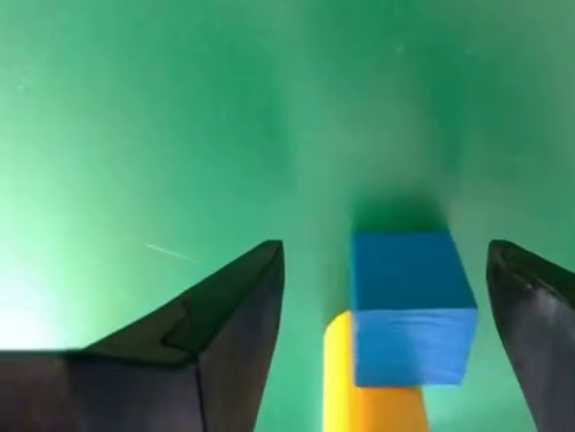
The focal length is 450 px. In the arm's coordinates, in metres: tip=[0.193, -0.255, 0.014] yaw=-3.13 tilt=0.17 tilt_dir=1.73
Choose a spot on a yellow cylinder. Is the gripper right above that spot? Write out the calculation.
Yellow cylinder: at (381, 411)
Where the gripper would land: (382, 210)
Gap right in the image ≈ -0.001 m
Gap up in the image ≈ -0.037 m
Image right, in the arm's axes = (cos(yaw), sin(yaw)) = (cos(-3.13), sin(-3.13)) = (-1.000, -0.012)
Image up, in the arm's axes = (-sin(yaw), cos(yaw)) = (0.012, -1.000)
Move = gap right × image right + gap up × image up = -0.001 × (-1.000, -0.012) + (-0.037) × (0.012, -1.000) = (0.001, 0.037) m
Goal = tip + move = (0.193, -0.255) + (0.001, 0.037) = (0.194, -0.218) m
Distance to move = √(0.001² + 0.037²) = 0.037 m
Lined up (within 0.02 m)? 0.037 ≥ 0.02, so no
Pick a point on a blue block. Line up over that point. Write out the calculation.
Blue block: at (412, 306)
Where the gripper would land: (382, 210)
Gap right in the image ≈ 0.005 m
Gap up in the image ≈ -0.007 m
Image right, in the arm's axes = (cos(yaw), sin(yaw)) = (cos(-3.13), sin(-3.13)) = (-1.000, -0.012)
Image up, in the arm's axes = (-sin(yaw), cos(yaw)) = (0.012, -1.000)
Move = gap right × image right + gap up × image up = 0.005 × (-1.000, -0.012) + (-0.007) × (0.012, -1.000) = (-0.005, 0.007) m
Goal = tip + move = (0.193, -0.255) + (-0.005, 0.007) = (0.188, -0.248) m
Distance to move = √((-0.005)² + 0.007²) = 0.009 m
Lined up to begin with (within 0.02 m)? 0.009 < 0.02, so yes
